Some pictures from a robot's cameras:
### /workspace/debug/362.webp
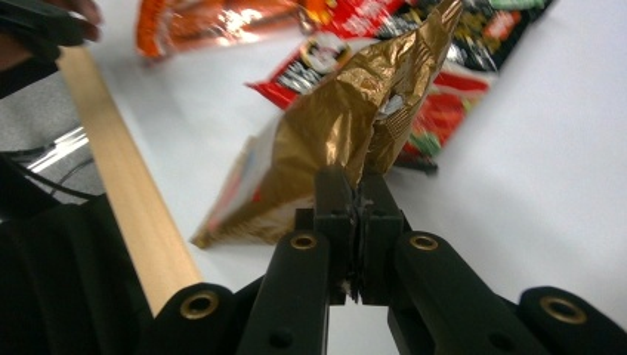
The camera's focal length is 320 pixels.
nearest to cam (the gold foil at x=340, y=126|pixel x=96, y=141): gold foil at x=340, y=126
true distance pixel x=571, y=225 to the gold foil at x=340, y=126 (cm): 17.6
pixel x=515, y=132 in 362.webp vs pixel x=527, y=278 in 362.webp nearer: pixel x=527, y=278 in 362.webp
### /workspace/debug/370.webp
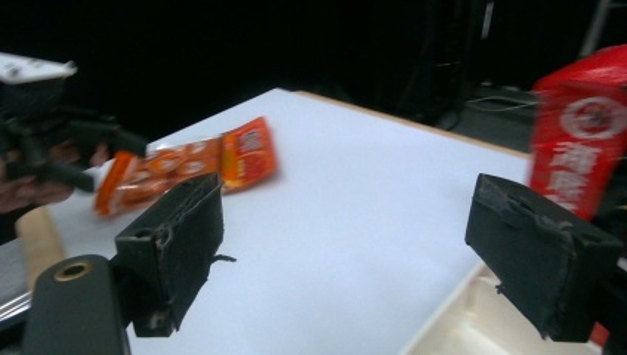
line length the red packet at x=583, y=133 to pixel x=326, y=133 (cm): 39.6
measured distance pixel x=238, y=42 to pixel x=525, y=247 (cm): 144.0
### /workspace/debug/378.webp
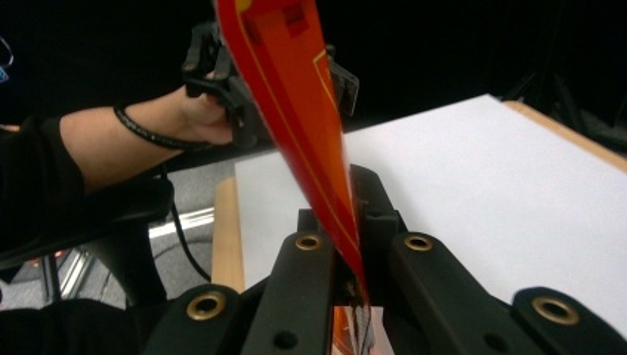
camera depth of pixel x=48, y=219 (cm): 41.3
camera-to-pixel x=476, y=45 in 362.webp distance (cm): 23.7
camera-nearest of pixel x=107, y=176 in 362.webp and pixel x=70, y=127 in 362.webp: pixel x=107, y=176 in 362.webp
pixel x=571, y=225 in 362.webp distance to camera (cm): 19.4
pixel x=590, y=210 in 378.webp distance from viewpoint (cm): 37.1
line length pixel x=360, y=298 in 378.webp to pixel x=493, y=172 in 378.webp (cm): 44.5
